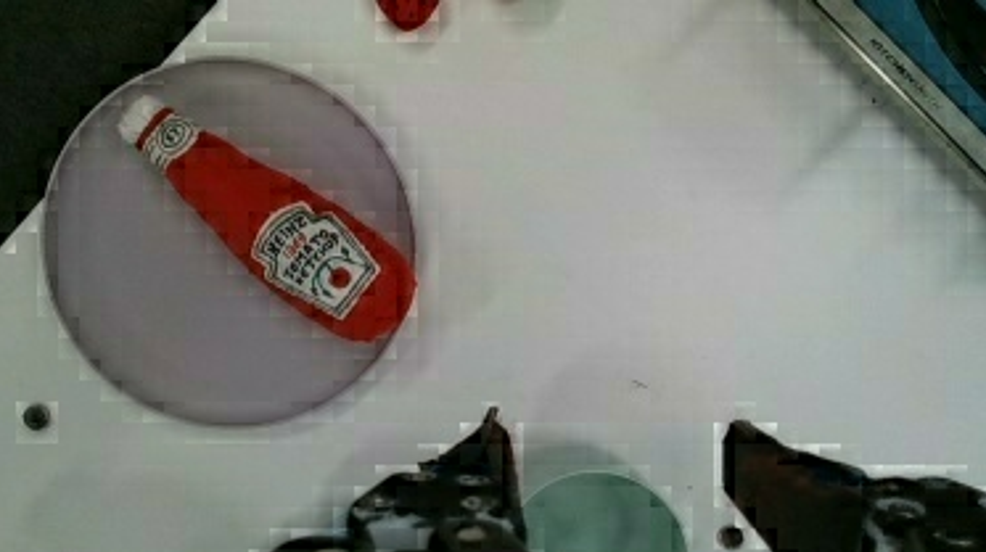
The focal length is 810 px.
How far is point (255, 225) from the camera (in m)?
0.525
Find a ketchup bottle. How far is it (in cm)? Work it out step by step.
Location: (326, 262)
Edges: (235, 253), (292, 177)
Size in pixels = sqrt((292 - 235)**2 + (253 - 177)**2) = 95 px
True size ~ 6.2 cm
Distance = focal length * true size / size in pixels = 810 * 6.2 / 95 = 52.9 cm
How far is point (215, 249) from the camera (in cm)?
55.7
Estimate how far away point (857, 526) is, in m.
0.128
